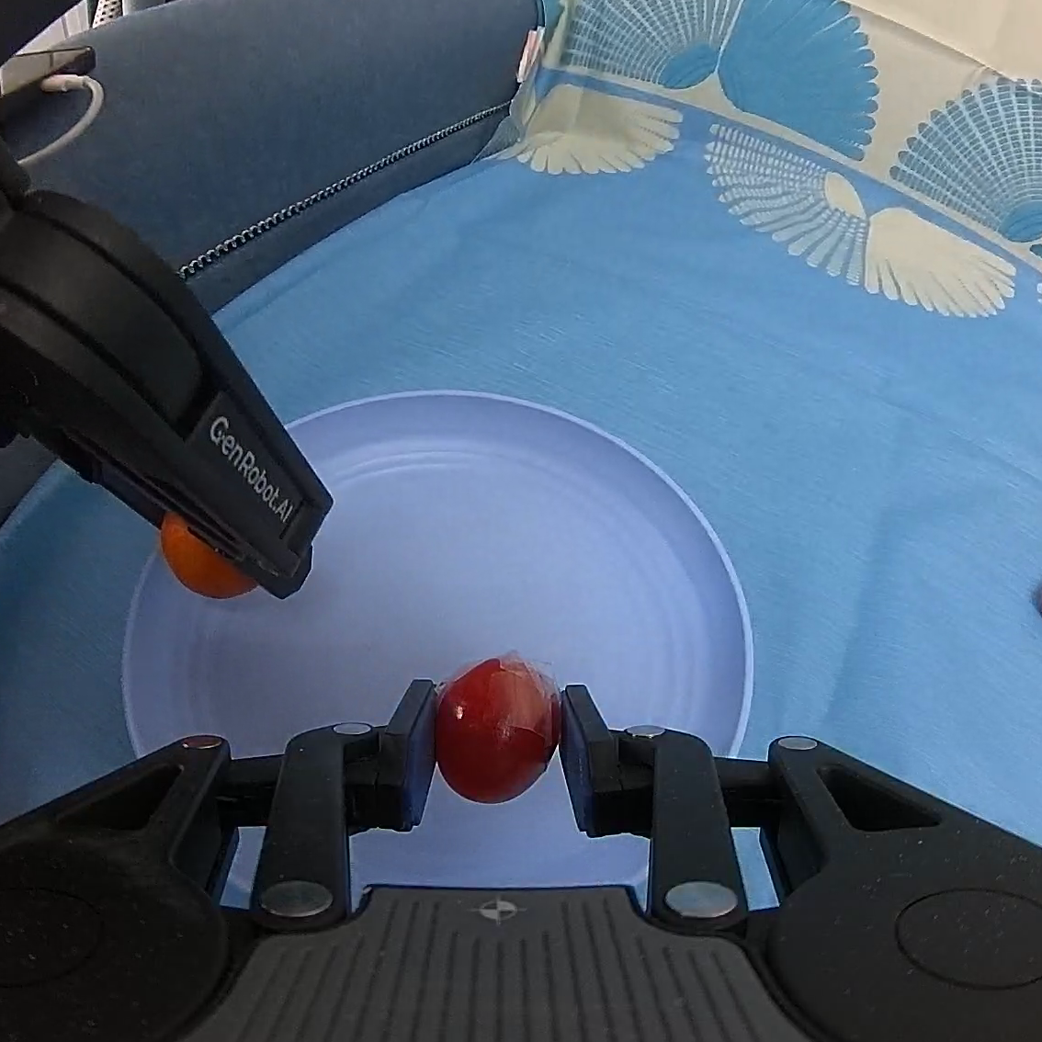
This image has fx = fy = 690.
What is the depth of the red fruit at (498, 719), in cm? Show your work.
Real span ~ 2.8 cm
Opposite edges: (498, 658), (498, 802)
Span in the image = 802 - 658 = 144 px
Distance = focal length * real span / span in the image = 690 * 2.8 / 144 = 13.4 cm
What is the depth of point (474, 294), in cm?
35.4
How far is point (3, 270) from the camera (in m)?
0.063
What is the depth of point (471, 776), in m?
0.123
